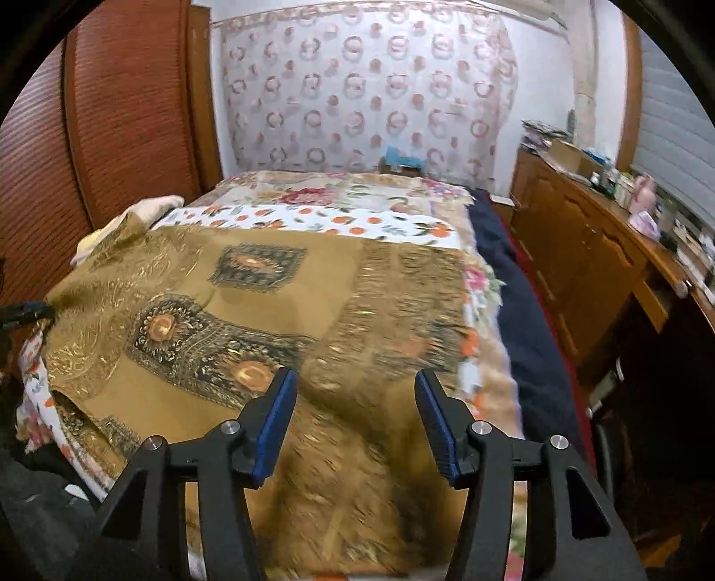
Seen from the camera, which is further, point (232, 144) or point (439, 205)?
point (232, 144)

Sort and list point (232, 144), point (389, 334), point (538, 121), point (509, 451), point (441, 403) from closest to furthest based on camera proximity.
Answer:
1. point (509, 451)
2. point (441, 403)
3. point (389, 334)
4. point (538, 121)
5. point (232, 144)

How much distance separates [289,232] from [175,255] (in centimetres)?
18.4

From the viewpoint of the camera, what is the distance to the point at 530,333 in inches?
22.84

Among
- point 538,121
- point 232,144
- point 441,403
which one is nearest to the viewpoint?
point 441,403

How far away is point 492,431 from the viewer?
6.9 centimetres

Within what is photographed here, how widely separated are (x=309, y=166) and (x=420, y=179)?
1049mm

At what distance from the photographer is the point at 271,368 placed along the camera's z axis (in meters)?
0.215

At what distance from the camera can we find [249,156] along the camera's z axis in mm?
1946

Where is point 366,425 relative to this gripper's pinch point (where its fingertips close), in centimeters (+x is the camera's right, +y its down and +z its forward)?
(0.7, 4.7, 5.0)

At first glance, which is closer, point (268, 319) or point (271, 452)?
point (271, 452)

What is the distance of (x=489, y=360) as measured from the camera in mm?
521

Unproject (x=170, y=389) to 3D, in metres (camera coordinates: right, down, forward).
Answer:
(-0.163, 0.075, 0.196)

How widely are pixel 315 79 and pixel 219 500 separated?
2.220 meters

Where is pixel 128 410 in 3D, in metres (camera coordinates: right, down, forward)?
(-0.206, 0.096, 0.174)

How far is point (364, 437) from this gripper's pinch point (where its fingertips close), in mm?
74

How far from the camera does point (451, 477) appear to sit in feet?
0.206

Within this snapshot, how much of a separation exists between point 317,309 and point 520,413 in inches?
17.33

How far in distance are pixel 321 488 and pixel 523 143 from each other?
7.456 ft

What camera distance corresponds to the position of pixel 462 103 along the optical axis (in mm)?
1447

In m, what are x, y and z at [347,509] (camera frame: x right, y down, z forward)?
(-0.005, 0.130, 0.141)

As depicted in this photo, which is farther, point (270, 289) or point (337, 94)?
point (337, 94)

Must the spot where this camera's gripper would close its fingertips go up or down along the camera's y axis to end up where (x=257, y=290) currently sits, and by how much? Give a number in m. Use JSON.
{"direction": "up", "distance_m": 0.052}

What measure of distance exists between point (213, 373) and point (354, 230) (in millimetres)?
273

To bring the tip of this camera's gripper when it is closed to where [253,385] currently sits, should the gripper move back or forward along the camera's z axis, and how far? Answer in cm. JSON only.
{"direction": "forward", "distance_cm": 7.3}

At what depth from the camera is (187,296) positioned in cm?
28.3

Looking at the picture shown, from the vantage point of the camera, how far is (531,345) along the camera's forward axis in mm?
550
